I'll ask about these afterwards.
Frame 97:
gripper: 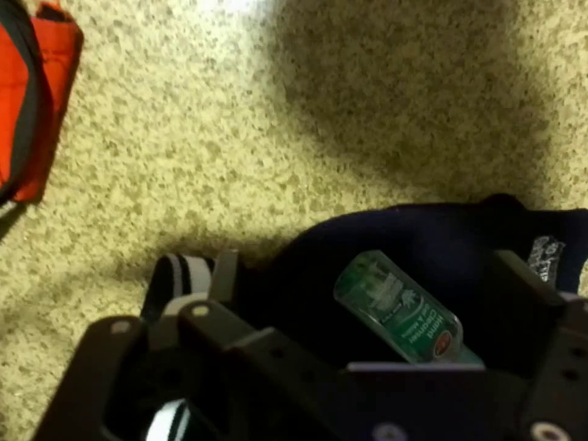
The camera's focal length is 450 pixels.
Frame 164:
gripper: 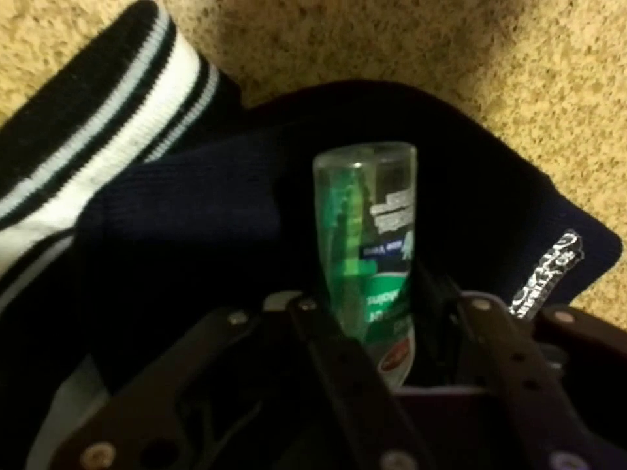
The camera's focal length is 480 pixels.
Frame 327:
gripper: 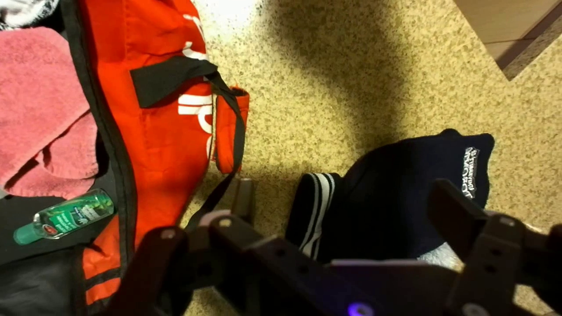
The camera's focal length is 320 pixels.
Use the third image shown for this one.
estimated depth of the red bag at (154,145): 0.33 meters
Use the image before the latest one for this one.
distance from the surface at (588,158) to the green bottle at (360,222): 0.20 meters
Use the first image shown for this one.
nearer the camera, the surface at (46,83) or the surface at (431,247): The surface at (46,83)
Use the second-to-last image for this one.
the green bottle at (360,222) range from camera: 0.14 meters
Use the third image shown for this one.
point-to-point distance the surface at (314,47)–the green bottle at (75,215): 0.36 meters
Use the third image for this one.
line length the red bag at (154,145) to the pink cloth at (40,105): 0.12 meters
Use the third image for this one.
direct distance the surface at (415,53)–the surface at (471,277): 0.41 meters
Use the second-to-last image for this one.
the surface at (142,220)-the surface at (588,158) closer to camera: The surface at (142,220)
